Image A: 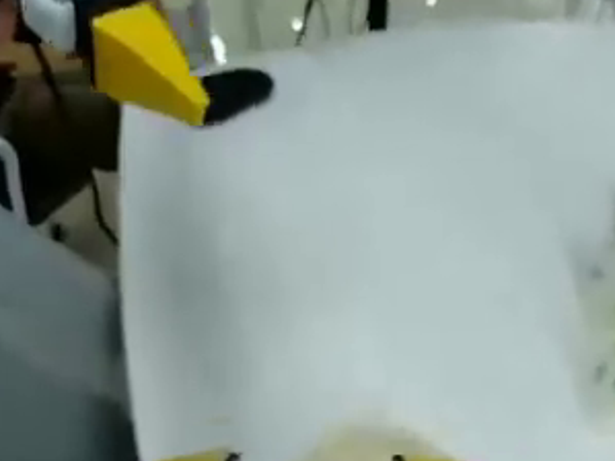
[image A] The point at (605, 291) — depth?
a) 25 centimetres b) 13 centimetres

a) 25 centimetres

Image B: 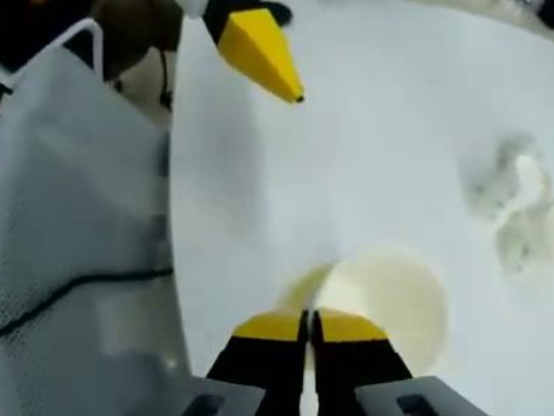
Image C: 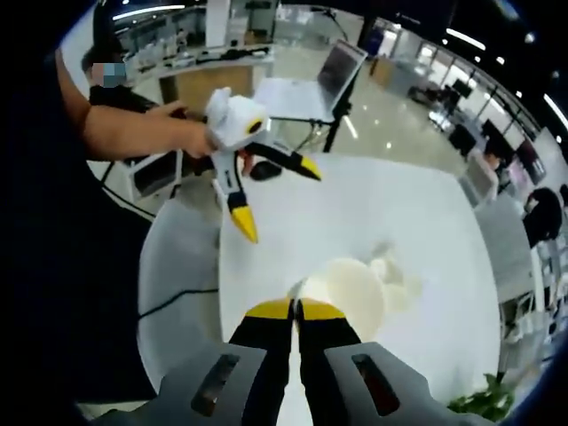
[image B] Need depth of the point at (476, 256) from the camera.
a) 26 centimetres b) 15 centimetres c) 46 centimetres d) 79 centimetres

a) 26 centimetres

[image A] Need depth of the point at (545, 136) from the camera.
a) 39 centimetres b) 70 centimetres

a) 39 centimetres

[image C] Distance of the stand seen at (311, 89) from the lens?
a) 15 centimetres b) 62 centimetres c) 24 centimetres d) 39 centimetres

b) 62 centimetres

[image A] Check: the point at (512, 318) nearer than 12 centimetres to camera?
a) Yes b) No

b) No

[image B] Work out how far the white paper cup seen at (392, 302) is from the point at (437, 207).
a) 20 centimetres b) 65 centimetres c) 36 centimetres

a) 20 centimetres

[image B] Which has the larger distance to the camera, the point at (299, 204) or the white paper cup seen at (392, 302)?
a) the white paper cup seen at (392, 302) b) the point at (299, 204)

b) the point at (299, 204)

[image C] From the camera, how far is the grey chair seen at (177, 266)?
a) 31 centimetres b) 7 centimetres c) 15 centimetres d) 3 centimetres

a) 31 centimetres

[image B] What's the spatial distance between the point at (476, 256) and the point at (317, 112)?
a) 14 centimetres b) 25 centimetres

b) 25 centimetres

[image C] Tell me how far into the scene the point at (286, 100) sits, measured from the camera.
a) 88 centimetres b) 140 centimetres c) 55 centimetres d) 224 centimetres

c) 55 centimetres

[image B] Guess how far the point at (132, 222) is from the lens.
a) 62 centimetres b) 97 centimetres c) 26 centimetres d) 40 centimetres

c) 26 centimetres

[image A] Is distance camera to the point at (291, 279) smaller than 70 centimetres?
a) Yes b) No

a) Yes

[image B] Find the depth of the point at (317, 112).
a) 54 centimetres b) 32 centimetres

b) 32 centimetres

